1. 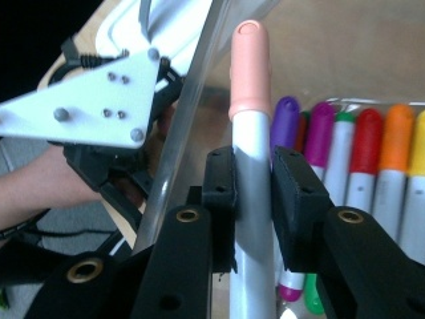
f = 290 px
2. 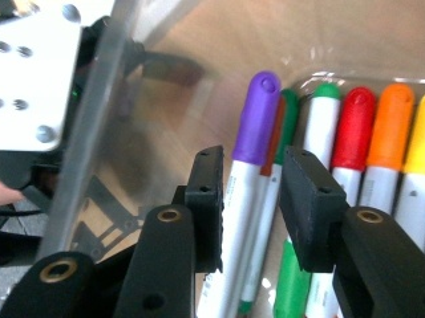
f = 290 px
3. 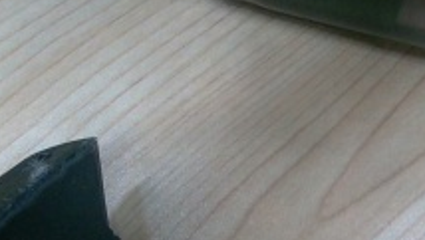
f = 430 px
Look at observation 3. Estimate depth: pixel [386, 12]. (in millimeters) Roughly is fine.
approximately 107 mm
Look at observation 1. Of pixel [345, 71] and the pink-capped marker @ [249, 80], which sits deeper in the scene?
pixel [345, 71]
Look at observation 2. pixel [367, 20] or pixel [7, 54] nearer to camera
pixel [7, 54]
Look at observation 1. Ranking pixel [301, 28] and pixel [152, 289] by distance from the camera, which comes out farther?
pixel [301, 28]
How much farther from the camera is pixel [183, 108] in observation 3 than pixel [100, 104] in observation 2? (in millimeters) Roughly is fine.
34 mm
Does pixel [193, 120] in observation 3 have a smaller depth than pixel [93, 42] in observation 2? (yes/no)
yes
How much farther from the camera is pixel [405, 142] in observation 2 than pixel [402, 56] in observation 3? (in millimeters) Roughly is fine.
33 mm
